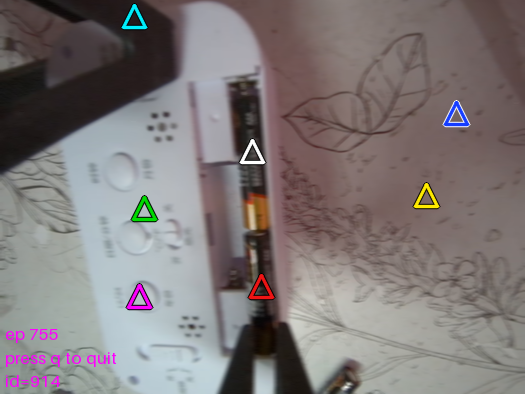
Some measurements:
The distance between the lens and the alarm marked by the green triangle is 3.6 inches.
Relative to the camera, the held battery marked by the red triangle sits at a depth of 3.7 inches.
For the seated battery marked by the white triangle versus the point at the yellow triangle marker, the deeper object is the point at the yellow triangle marker.
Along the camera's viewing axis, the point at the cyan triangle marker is 2.5 inches out.
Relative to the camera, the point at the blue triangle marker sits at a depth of 4.4 inches.
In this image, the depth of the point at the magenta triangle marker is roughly 3.9 inches.
